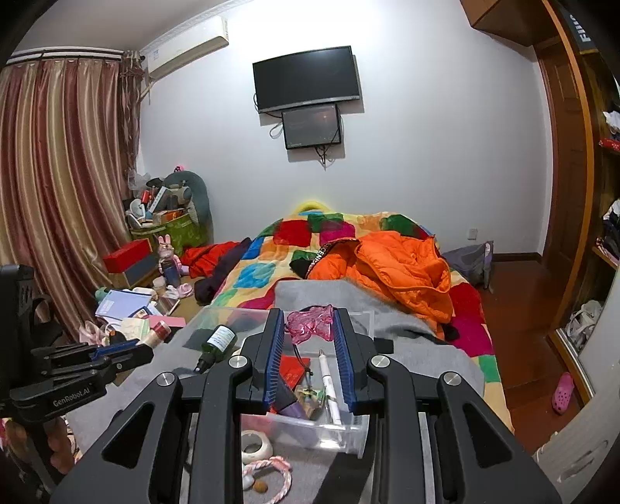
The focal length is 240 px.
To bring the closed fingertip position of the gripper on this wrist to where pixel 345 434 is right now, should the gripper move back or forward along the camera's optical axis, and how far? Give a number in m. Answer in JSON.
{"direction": "forward", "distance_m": 0.024}

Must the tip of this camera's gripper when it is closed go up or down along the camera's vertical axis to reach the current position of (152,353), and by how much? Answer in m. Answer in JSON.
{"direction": "down", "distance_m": 0.052}

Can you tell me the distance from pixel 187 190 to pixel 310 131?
3.577 ft

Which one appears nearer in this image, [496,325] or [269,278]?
[269,278]

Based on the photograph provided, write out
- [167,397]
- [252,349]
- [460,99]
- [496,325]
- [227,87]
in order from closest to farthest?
1. [167,397]
2. [252,349]
3. [496,325]
4. [460,99]
5. [227,87]

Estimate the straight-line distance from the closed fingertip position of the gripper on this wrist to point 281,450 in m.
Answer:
0.18

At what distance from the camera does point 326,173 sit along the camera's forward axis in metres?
1.68

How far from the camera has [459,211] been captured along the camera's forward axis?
1.57 metres

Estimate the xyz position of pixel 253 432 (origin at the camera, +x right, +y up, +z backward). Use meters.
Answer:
(-0.053, -0.180, -0.194)

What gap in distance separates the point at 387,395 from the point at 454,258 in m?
1.74

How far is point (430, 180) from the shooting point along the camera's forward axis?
153.2 centimetres

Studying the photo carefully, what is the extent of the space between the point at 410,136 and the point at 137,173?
2.36 metres

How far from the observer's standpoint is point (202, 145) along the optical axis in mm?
1735

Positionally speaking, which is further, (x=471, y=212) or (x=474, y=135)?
(x=471, y=212)

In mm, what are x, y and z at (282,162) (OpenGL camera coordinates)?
(-167, 715, -1706)

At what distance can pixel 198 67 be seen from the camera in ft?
4.67

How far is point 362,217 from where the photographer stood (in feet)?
3.35

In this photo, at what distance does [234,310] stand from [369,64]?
180.2 centimetres

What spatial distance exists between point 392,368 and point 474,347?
1.914ft

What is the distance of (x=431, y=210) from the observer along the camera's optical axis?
1628 millimetres

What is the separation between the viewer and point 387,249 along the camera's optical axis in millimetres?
570

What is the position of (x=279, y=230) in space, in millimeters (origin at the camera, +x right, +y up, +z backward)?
(-102, 109, -957)

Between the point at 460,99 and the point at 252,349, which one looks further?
the point at 460,99

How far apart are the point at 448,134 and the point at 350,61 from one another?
87.1cm

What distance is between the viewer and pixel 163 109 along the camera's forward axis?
5.311ft

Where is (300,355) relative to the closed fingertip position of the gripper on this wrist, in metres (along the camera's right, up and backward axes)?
(-0.007, -0.107, -0.203)

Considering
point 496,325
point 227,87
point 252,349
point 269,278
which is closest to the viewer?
point 252,349
